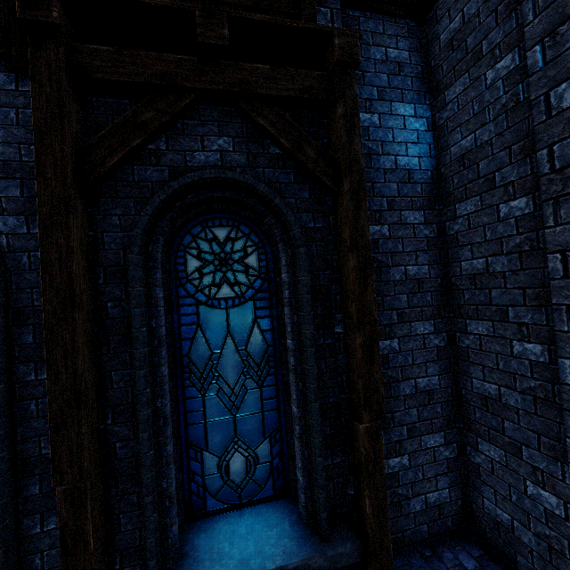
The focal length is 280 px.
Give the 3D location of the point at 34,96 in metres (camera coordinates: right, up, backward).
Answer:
(-2.21, 1.66, -2.51)

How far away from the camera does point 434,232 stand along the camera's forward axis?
395 centimetres

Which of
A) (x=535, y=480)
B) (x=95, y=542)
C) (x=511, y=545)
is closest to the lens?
(x=95, y=542)

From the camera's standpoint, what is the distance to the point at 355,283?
10.4 ft

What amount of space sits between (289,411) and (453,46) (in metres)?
5.07

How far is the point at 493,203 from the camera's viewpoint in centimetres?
322

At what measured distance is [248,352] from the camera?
367 centimetres

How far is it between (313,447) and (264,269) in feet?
7.14

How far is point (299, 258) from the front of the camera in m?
3.21

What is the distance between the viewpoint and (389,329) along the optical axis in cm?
372

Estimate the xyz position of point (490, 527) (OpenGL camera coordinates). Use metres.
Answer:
(2.56, -3.03, -3.55)

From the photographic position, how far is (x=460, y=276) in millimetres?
3721

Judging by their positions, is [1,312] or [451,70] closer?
[1,312]

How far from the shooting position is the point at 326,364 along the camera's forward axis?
3490 mm

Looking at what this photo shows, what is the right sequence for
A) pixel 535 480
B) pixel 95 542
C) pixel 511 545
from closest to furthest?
1. pixel 95 542
2. pixel 535 480
3. pixel 511 545

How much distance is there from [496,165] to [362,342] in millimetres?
2470

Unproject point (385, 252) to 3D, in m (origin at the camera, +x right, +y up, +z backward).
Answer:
(1.32, 0.43, -3.75)

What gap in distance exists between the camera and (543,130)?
8.68 feet

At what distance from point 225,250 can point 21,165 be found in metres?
2.17

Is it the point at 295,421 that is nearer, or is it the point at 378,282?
the point at 295,421

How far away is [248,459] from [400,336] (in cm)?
250

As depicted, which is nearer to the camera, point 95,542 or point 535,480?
point 95,542

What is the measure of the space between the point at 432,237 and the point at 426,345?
1.48 metres
